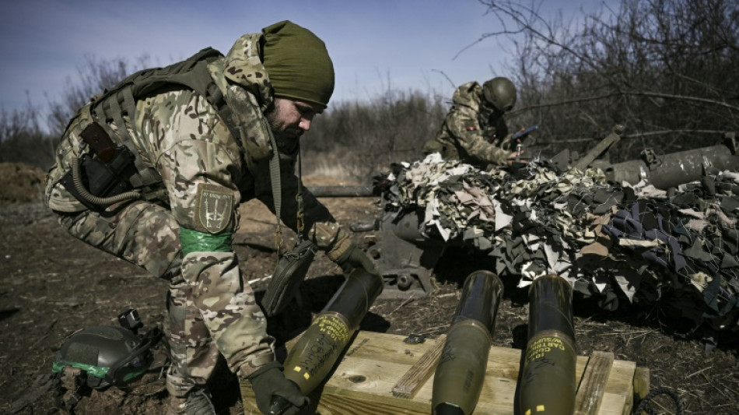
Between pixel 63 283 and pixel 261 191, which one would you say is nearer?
pixel 261 191

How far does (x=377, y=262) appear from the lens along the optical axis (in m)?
4.96

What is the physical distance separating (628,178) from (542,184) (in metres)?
0.96

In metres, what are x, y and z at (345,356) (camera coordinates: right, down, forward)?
(-0.13, 0.79, 2.69)

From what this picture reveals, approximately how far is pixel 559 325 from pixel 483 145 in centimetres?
401

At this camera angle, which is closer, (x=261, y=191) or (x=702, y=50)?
(x=261, y=191)

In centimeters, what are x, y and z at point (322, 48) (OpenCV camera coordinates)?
(-24, -82, 262)

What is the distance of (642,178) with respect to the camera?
4148 mm

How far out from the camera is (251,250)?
5.97 m

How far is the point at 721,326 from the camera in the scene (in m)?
2.84

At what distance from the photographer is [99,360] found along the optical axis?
291cm

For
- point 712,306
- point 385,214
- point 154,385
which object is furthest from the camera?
point 385,214

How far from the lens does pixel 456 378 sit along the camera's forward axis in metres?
2.12

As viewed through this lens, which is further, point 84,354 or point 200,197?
point 84,354

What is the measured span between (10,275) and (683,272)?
702 centimetres

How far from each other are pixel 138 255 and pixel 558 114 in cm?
779

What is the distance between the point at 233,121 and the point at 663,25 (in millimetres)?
5699

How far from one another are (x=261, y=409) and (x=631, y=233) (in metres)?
2.30

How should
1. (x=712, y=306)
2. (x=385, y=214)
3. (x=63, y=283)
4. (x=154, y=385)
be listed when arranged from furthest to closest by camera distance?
(x=63, y=283), (x=385, y=214), (x=154, y=385), (x=712, y=306)

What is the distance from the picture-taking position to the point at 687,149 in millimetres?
6797

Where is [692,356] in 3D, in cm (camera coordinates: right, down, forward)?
(193, 89, 303)

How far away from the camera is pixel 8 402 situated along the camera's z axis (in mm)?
3361

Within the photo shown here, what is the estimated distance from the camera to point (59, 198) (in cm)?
283
